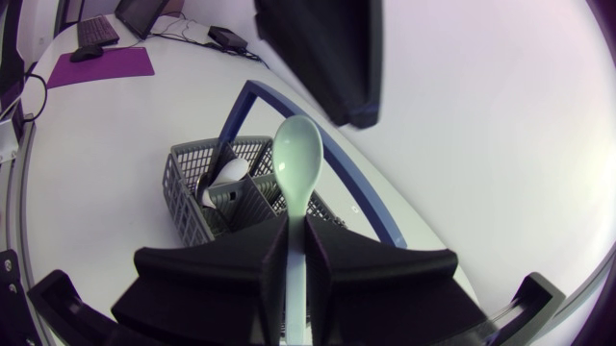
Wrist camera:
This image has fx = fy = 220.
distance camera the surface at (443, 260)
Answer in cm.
roughly 3.7 centimeters
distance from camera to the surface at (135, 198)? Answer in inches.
roughly 9.9 inches
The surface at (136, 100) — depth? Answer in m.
roughly 0.384 meters
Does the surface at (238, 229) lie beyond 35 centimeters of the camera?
no
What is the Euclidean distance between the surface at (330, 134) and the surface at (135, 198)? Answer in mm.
roughly 609 millimeters
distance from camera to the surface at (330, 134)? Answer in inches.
roughly 28.8 inches
